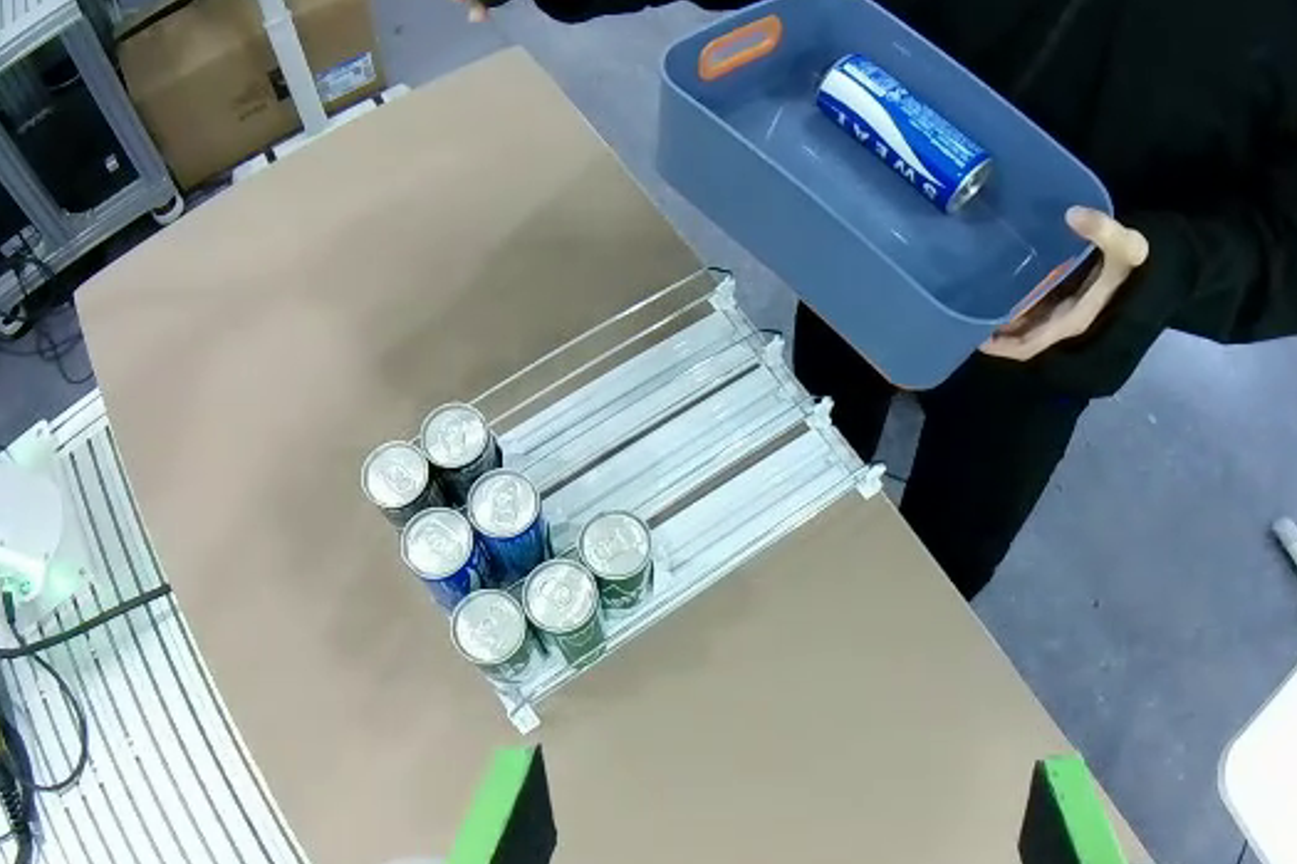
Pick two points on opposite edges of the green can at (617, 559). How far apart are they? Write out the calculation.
True size ≈ 4.3 cm
Opposite edges: (593, 571), (649, 545)
Size in the image = √((649 - 593)² + (571 - 545)²) = 62 px
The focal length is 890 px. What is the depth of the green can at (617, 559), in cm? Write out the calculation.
Distance = focal length · true size / size in the image = 890 · 4.3 / 62 = 61.7 cm
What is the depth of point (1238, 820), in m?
0.763
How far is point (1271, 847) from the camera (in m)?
0.754
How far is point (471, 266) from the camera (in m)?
0.821
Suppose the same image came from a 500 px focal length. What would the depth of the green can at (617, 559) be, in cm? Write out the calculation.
Distance = focal length · true size / size in the image = 500 · 4.3 / 62 = 34.7 cm
